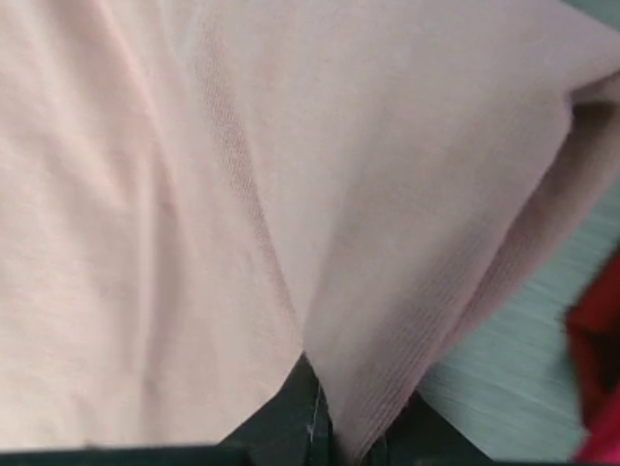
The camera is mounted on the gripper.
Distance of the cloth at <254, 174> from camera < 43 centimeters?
Yes.

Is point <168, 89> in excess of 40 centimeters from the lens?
No.

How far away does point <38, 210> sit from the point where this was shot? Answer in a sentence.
Point <38, 210> appears at a camera distance of 23.4 centimeters.

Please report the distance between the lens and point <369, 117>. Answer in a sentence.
The z-distance from the camera to point <369, 117> is 13.3 centimeters.

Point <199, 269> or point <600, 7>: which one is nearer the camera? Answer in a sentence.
Of point <600, 7> and point <199, 269>, the one nearer the lens is point <600, 7>.

